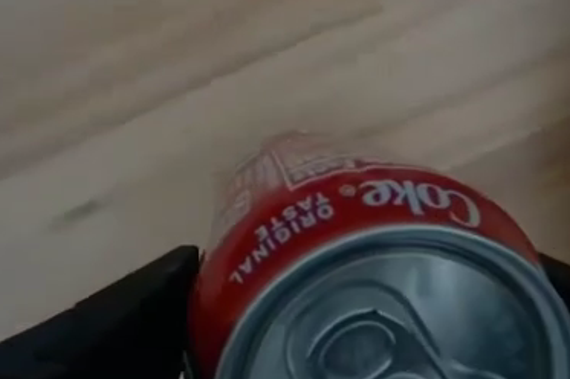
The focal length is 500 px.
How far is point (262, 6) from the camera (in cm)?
17.2
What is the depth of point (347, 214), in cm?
7.3
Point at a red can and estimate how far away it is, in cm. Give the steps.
Position in the image: (385, 340)
Endpoints: (193, 294), (555, 294)
Size in pixels = 555 - 193 = 362 px
Real size ≈ 5.7 cm
Depth = focal length · real size / size in pixels = 500 · 5.7 / 362 = 7.9 cm
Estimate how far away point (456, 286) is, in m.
0.073
